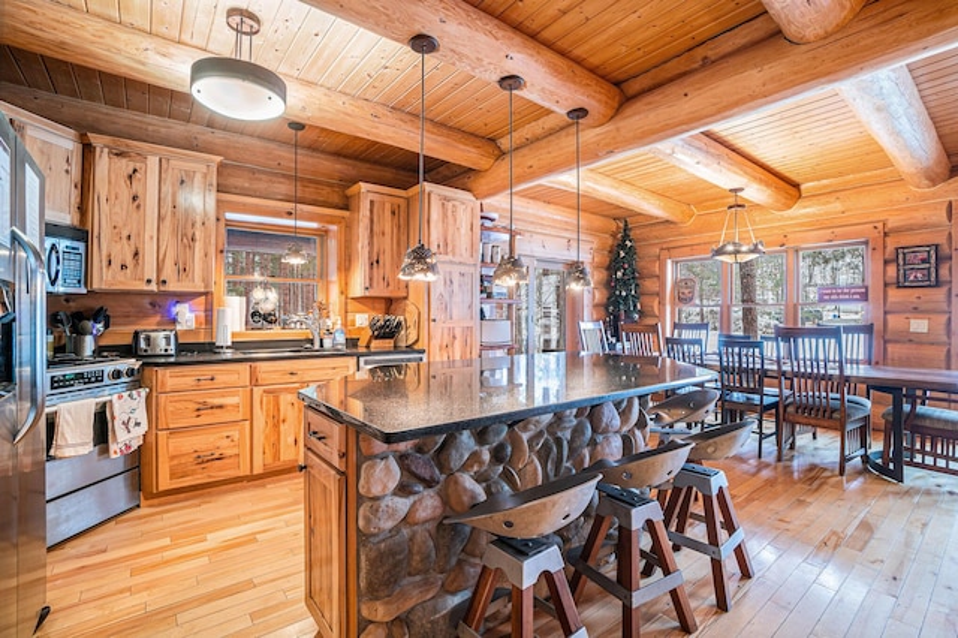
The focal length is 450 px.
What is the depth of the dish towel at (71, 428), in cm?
259.8
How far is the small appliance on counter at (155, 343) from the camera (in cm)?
340.8
